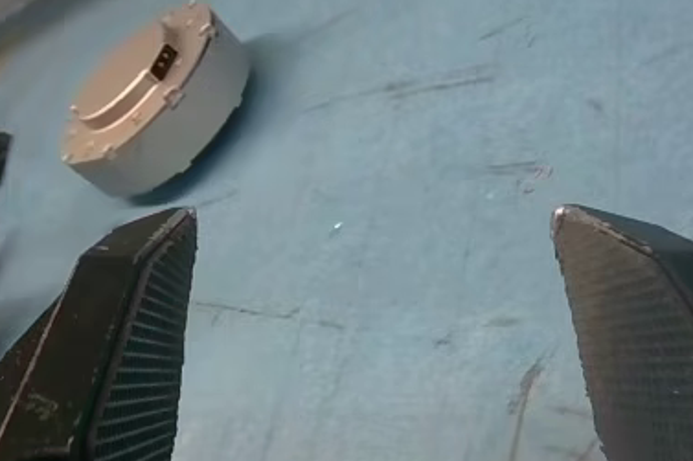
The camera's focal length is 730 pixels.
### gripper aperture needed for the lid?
~0.088 metres.

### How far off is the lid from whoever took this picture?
~0.304 metres.

